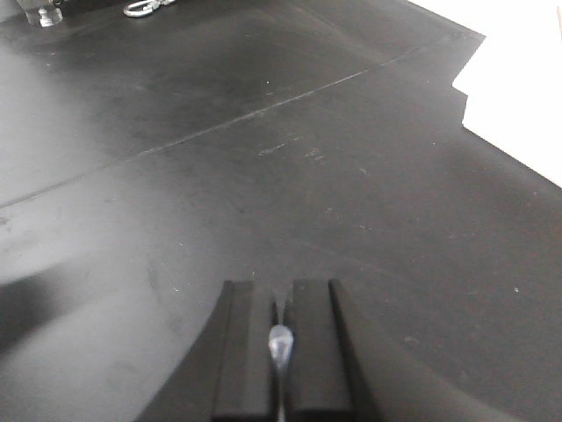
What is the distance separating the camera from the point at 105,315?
329mm

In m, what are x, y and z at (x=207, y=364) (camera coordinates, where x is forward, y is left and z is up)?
(0.080, 0.013, -0.031)

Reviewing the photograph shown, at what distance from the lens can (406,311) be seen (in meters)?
0.34

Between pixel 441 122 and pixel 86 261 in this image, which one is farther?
pixel 441 122

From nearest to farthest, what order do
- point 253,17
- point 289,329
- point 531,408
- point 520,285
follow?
1. point 289,329
2. point 531,408
3. point 520,285
4. point 253,17

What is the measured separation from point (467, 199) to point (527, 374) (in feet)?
0.58

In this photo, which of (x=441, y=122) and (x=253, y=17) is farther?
(x=253, y=17)

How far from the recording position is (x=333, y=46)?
674 millimetres

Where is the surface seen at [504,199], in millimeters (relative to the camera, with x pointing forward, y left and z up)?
(433, -222, -2)

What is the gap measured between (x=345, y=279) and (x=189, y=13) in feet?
1.89

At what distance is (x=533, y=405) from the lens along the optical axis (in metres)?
0.29

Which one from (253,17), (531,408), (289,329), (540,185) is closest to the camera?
(289,329)

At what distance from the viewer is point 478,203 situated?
0.43 metres

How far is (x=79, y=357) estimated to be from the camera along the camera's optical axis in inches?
12.06

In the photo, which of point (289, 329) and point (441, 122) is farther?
point (441, 122)

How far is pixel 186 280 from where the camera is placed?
0.36 metres

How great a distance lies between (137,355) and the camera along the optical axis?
1.014 feet

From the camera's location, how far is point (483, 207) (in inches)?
16.83

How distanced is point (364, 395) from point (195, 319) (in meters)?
0.28

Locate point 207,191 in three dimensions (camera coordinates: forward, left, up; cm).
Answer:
(43.2, 7.3, 0.6)

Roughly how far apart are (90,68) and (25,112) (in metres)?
0.12

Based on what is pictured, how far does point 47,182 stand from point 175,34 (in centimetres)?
35.3

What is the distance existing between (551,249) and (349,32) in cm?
46.8
